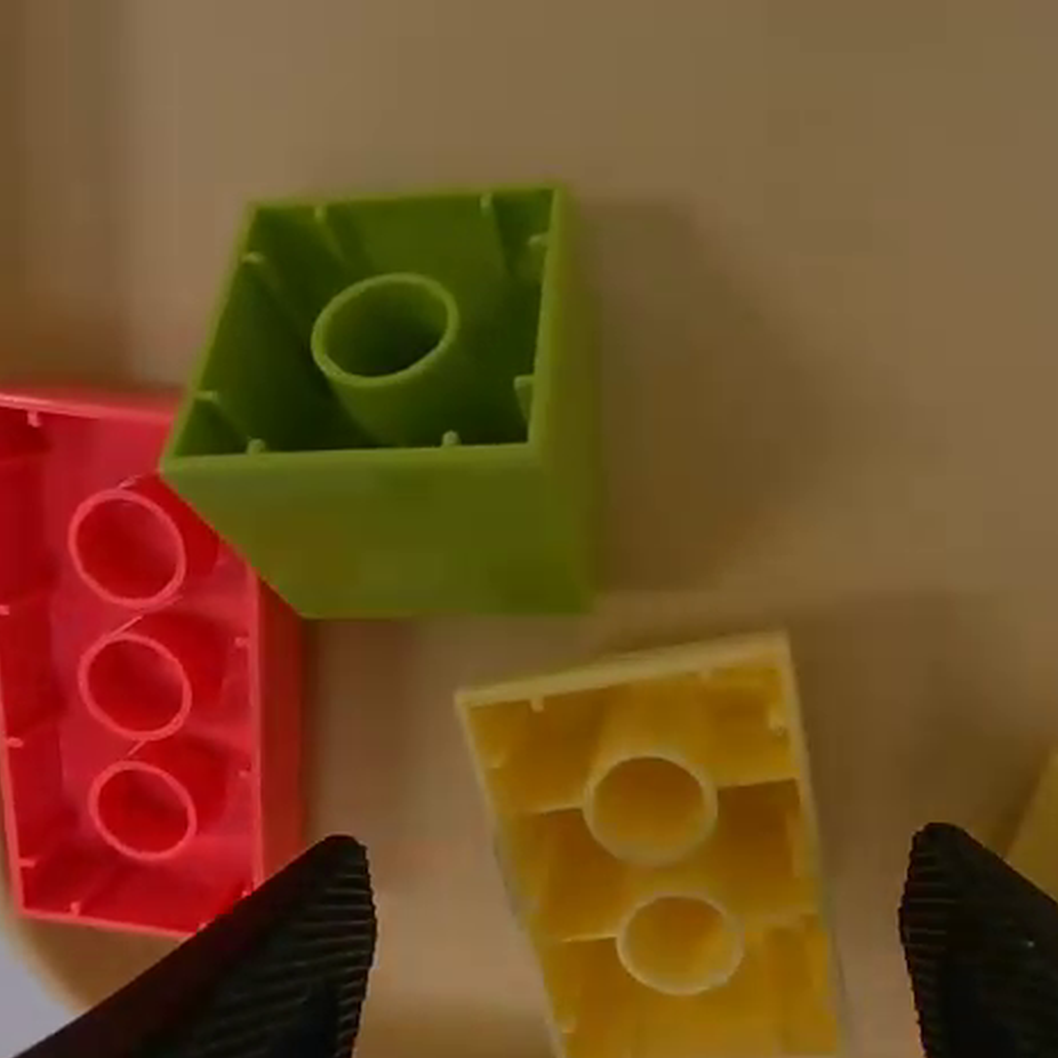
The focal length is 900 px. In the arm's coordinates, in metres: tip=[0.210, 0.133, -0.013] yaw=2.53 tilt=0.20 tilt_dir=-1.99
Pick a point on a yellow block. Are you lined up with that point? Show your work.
Yellow block: pixel (645, 778)
Spot straight below the gripper: (641, 880)
Offset right in the image ~ 0.001 m
Offset up in the image ~ 0.011 m
Image right, in the arm's axes = (cos(yaw), sin(yaw)) = (cos(2.53), sin(2.53)) = (-0.819, 0.574)
Image up, in the arm's axes = (-sin(yaw), cos(yaw)) = (-0.574, -0.819)
Move = offset right * image right + offset up * image up = 0.001 * (-0.819, 0.574) + 0.011 * (-0.574, -0.819) = (-0.007, -0.008) m
New position = tip + move = (0.210, 0.133) + (-0.007, -0.008) = (0.203, 0.125) m
Length of the move = sqrt((-0.007)**2 + (-0.008)**2) = 0.011 m
Lined up (within 0.02 m)? 0.011 < 0.02, so yes
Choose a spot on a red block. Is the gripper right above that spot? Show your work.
Red block: pixel (142, 652)
Spot straight below the gripper: (641, 880)
Offset right in the image ~ -0.060 m
Offset up in the image ~ 0.020 m
Image right, in the arm's axes = (cos(yaw), sin(yaw)) = (cos(2.53), sin(2.53)) = (-0.819, 0.574)
Image up, in the arm's axes = (-sin(yaw), cos(yaw)) = (-0.574, -0.819)
Move = offset right * image right + offset up * image up = -0.060 * (-0.819, 0.574) + 0.020 * (-0.574, -0.819) = (0.038, -0.051) m
New position = tip + move = (0.210, 0.133) + (0.038, -0.051) = (0.248, 0.082) m
Length of the move = sqrt(0.038**2 + (-0.051)**2) = 0.064 m
Lined up (within 0.02 m)? 0.064 >= 0.02, so no
